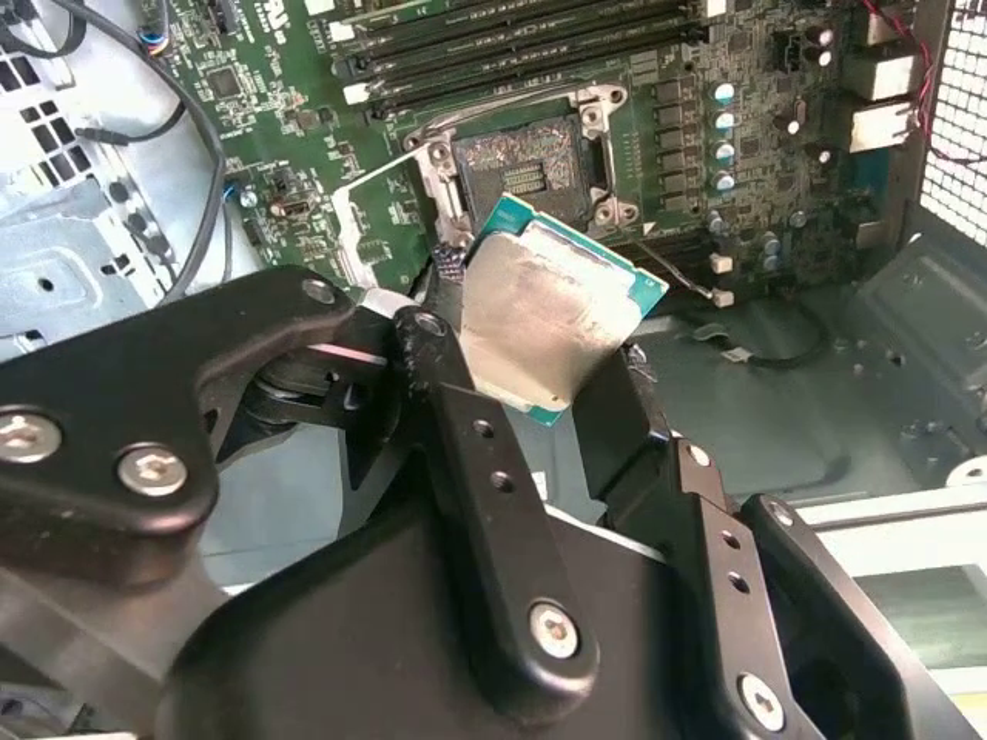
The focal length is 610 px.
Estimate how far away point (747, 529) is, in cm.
9.8
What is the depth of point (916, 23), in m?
0.23
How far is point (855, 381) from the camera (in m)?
0.26
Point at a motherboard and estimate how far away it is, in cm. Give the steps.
Location: (683, 130)
Edges: (225, 148), (885, 148)
Size in pixels = 885 - 225 = 660 px
True size ≈ 29.1 cm
Distance = focal length × true size / size in pixels = 610 × 29.1 / 660 = 26.9 cm
